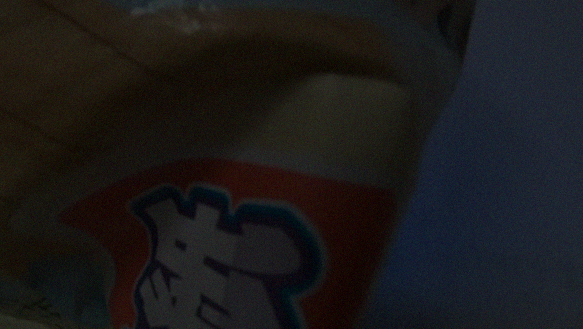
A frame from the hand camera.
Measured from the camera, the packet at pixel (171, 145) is 2.4 in away.
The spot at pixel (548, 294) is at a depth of 8.2 in.
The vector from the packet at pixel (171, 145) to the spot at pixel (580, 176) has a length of 6.7 in.
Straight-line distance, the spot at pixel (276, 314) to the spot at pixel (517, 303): 7.0 in.
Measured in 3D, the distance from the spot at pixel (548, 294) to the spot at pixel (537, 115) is 2.6 in.
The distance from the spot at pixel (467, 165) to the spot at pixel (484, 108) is 0.8 in.
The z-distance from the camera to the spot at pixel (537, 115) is 7.4 in.
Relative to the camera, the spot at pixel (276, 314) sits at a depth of 2.3 in.
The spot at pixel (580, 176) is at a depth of 7.6 in.
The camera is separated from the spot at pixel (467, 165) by 7.8 in.
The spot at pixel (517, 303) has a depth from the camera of 8.3 in.
